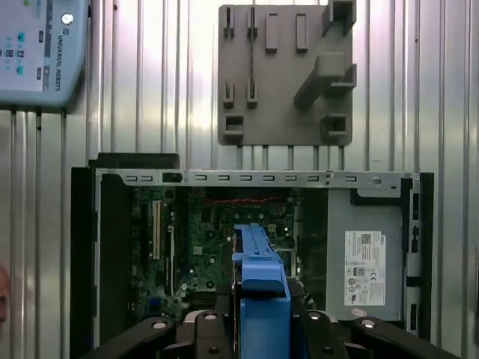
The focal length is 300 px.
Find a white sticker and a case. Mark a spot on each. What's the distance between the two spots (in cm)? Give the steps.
White sticker: at (367, 262), depth ≈ 30.7 cm
Case: at (83, 247), depth ≈ 29.2 cm
Offset in the image plane ≈ 28.8 cm
Depth offset = 30.7 - 29.2 = 1.5 cm
Total distance = √(offset in the image plane² + depth offset²) = √(28.8² + 1.5²) = 28.8 cm
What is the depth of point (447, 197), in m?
0.468
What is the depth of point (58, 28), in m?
0.430
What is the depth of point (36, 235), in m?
0.468
